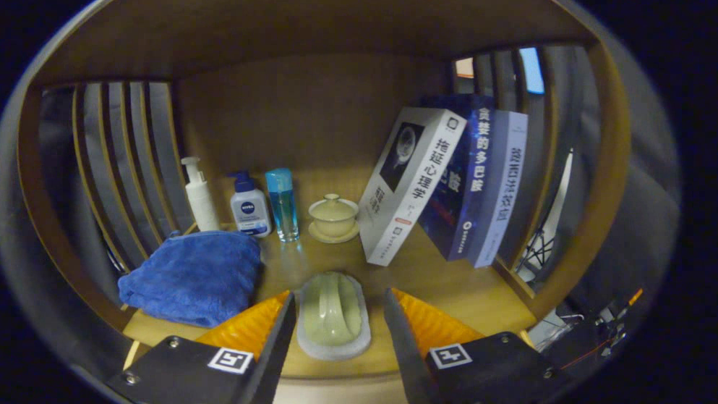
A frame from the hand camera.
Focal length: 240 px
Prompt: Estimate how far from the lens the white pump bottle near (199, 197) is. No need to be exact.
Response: About 34 cm.

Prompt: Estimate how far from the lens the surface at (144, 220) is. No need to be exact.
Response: About 44 cm.

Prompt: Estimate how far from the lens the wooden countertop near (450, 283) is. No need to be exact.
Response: About 29 cm.

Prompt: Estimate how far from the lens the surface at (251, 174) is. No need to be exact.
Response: About 41 cm.

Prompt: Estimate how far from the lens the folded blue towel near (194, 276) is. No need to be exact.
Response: About 21 cm.

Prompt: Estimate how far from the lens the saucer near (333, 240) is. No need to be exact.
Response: About 37 cm.

